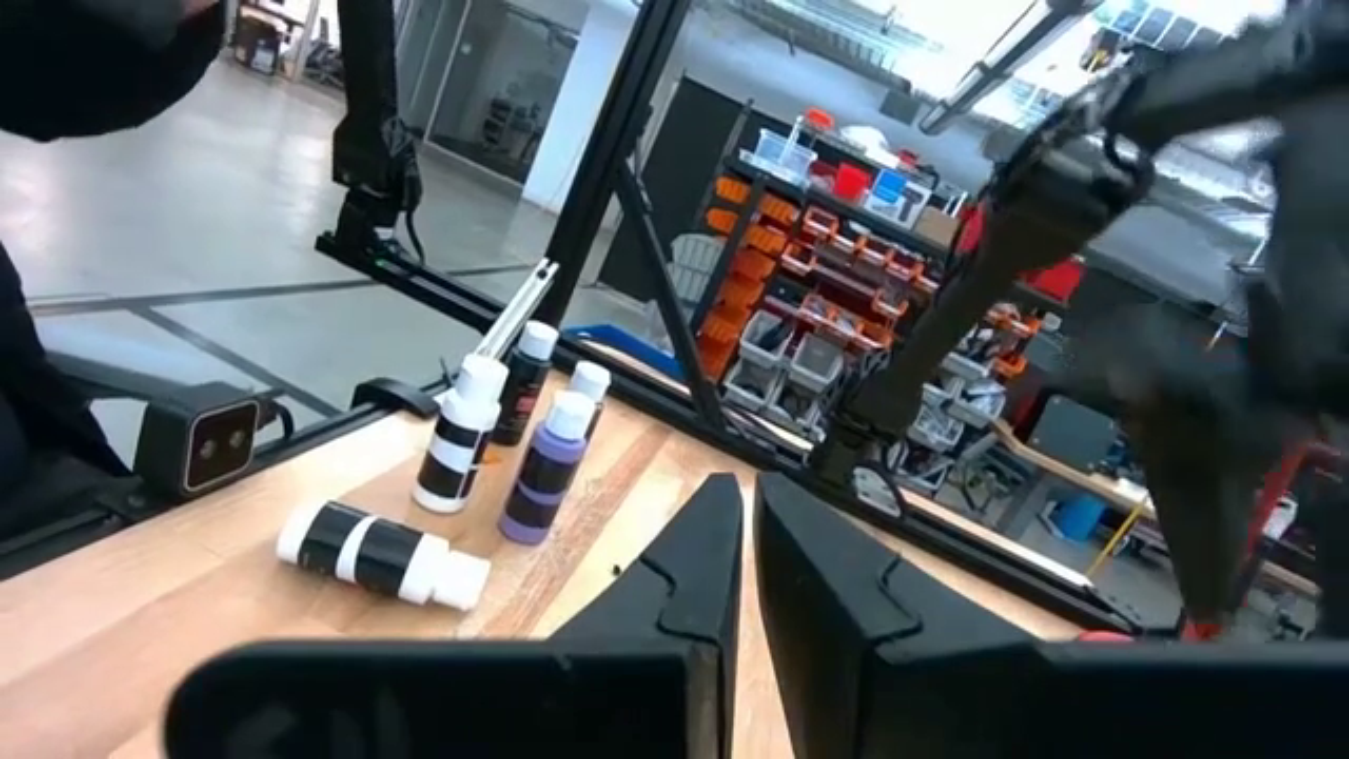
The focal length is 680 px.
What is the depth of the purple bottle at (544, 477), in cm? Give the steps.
Actual size: about 10.5 cm
Opposite edges: (519, 543), (579, 392)
Apparent size = sqrt((579 - 519)^2 + (543 - 392)^2) = 162 px
Distance from the camera = focal length * actual size / apparent size = 680 * 10.5 / 162 = 44.1 cm
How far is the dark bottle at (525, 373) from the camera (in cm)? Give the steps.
Actual size: about 9.9 cm
Opposite edges: (507, 444), (539, 324)
Apparent size = sqrt((539 - 507)^2 + (444 - 324)^2) = 124 px
Distance from the camera = focal length * actual size / apparent size = 680 * 9.9 / 124 = 54.3 cm
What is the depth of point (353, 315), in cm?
274.8
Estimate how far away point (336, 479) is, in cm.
41.5
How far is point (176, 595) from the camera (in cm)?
29.3
